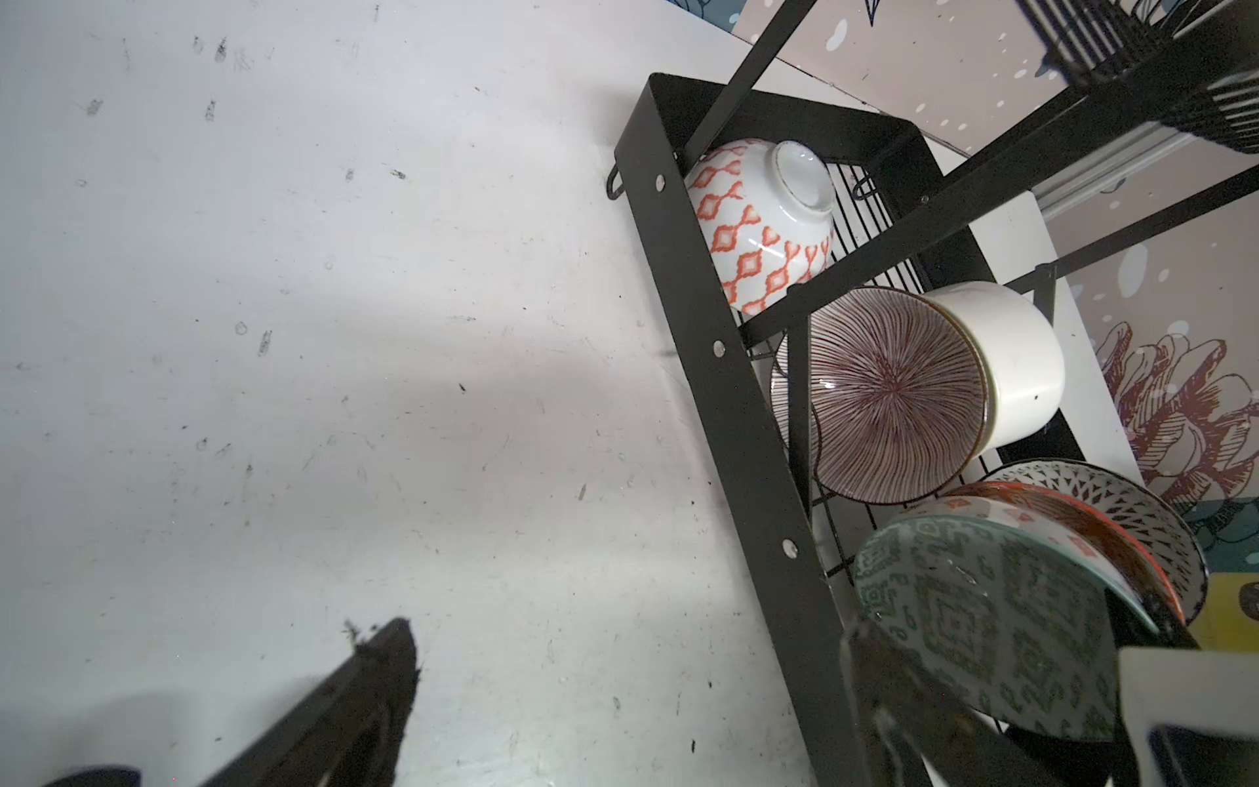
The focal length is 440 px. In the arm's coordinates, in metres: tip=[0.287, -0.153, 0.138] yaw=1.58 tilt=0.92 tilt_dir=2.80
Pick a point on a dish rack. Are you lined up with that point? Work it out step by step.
Dish rack: pixel (1151, 72)
Where the gripper would land if lowered straight down: (507, 605)
Gap right in the picture ≈ 0.083 m
Gap up in the picture ≈ 0.102 m
Picture right, in the arm's axes = (cos(yaw), sin(yaw)) = (cos(1.58), sin(1.58)) = (-0.009, 1.000)
Picture up, in the arm's axes = (-sin(yaw), cos(yaw)) = (-1.000, -0.009)
Move = gap right × picture right + gap up × picture up = 0.083 × (-0.009, 1.000) + 0.102 × (-1.000, -0.009) = (-0.103, 0.082) m
Goal = tip + move = (0.287, -0.153) + (-0.103, 0.082) = (0.184, -0.071) m
Distance to move = √((-0.103)² + 0.082²) = 0.132 m
Lined up (within 0.02 m)? 0.132 ≥ 0.02, so no
